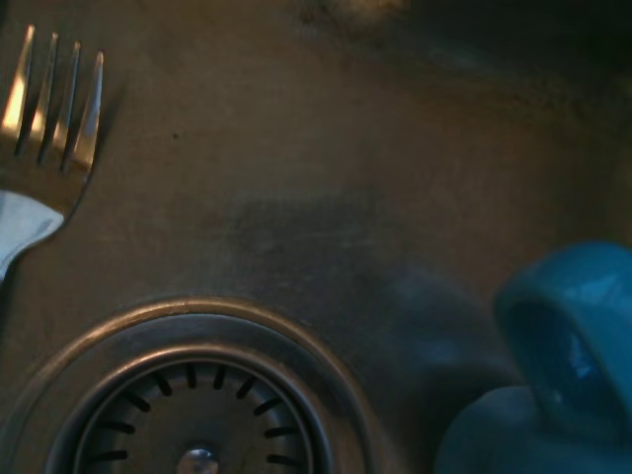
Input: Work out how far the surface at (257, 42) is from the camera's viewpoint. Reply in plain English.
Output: Its depth is about 0.169 m.
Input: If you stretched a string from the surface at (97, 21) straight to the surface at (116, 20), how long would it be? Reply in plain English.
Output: ~0.005 m
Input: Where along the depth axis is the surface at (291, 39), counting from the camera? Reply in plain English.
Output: Roughly 0.170 m.
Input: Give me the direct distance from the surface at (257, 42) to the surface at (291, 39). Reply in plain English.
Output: Approximately 0.010 m.
